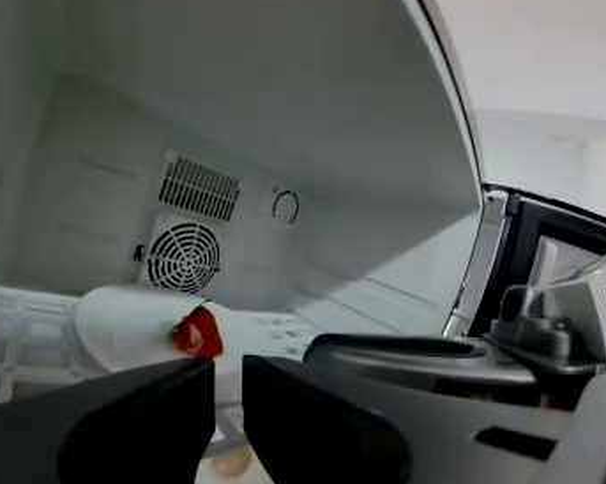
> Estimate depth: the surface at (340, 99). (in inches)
5.5 inches
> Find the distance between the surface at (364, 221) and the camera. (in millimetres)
325 millimetres
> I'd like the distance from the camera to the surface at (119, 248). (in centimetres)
19.4 centimetres
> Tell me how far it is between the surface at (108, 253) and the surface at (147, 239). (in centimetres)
3.7 centimetres
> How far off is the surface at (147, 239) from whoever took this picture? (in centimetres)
21.2 centimetres
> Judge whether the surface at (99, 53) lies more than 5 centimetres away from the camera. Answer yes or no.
Yes
